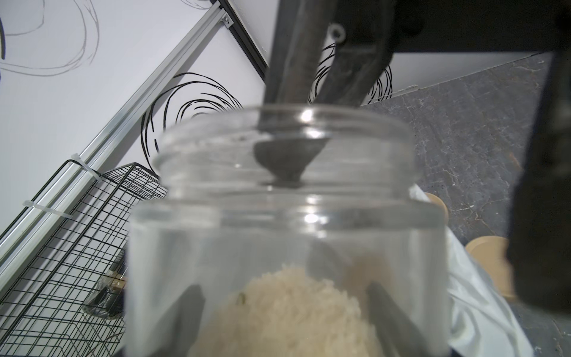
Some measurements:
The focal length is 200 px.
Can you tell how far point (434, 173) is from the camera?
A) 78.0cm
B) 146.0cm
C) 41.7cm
C
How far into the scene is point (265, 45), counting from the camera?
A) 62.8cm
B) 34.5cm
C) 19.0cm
A
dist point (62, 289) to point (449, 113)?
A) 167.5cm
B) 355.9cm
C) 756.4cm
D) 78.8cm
D
